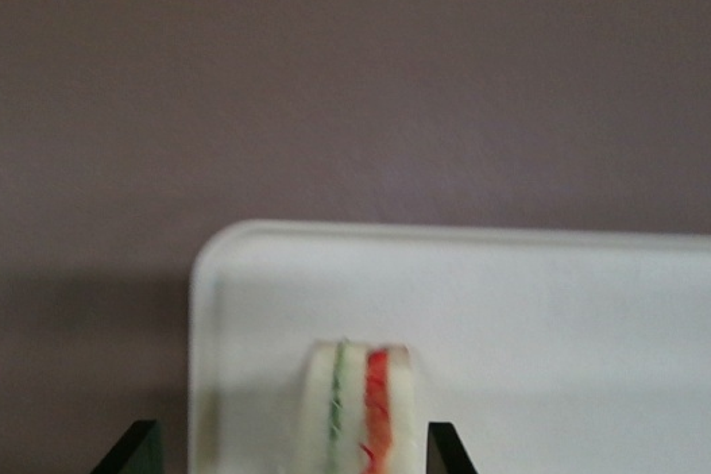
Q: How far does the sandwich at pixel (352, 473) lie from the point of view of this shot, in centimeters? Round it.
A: approx. 22 cm
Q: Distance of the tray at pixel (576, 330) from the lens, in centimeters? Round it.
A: approx. 28 cm
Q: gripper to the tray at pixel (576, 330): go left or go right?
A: right
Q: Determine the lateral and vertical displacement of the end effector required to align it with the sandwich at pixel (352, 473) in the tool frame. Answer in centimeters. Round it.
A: 2 cm to the right / 4 cm down
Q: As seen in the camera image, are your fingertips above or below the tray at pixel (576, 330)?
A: below
